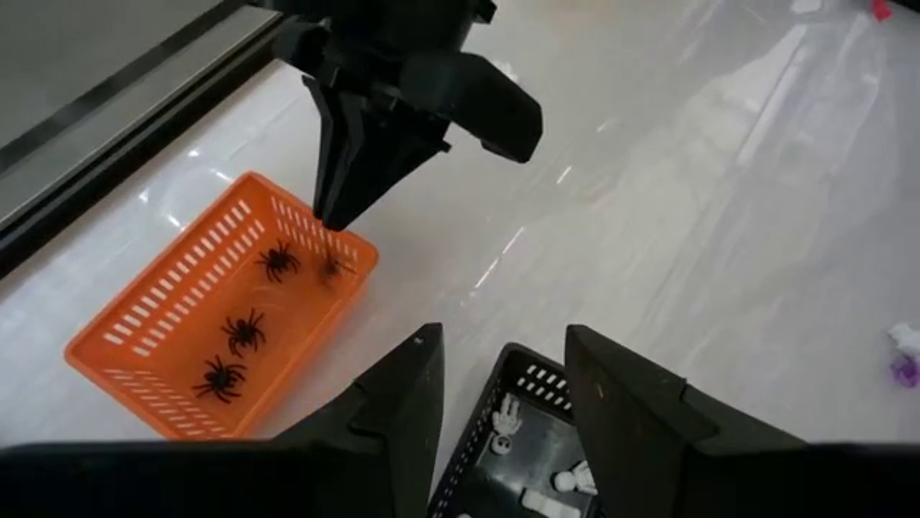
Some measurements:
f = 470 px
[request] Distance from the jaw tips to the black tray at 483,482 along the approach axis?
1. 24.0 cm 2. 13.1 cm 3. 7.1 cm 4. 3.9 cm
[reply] 2
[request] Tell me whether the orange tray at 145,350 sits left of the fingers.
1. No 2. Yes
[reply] 2
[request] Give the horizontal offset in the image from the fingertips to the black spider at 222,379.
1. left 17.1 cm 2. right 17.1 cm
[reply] 1
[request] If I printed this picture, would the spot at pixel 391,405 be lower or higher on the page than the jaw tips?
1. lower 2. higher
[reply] 1
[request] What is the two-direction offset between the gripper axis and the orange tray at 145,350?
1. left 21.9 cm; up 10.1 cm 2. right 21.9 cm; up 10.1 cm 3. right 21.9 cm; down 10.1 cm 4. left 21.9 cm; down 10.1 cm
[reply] 4
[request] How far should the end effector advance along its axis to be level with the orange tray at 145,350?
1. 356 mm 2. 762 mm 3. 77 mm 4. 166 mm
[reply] 4
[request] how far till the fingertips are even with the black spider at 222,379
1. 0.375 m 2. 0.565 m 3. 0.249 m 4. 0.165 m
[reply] 4
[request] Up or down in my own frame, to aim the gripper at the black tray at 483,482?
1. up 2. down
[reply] 2
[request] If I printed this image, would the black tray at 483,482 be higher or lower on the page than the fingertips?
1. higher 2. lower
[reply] 2
